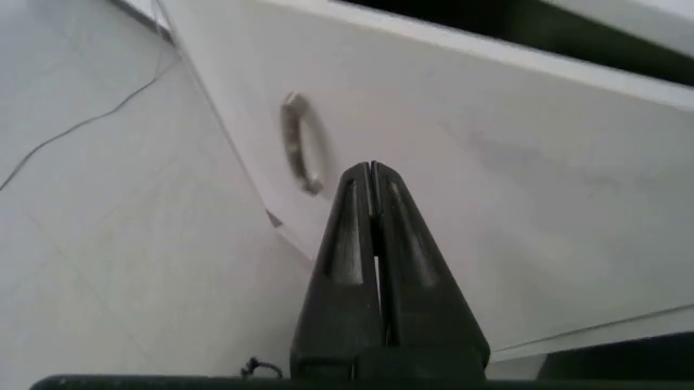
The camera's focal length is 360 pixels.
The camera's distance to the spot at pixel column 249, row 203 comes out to 36.3 inches.
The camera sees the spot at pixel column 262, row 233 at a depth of 35.1 inches.
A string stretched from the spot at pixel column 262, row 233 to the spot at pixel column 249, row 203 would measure 3.6 inches.
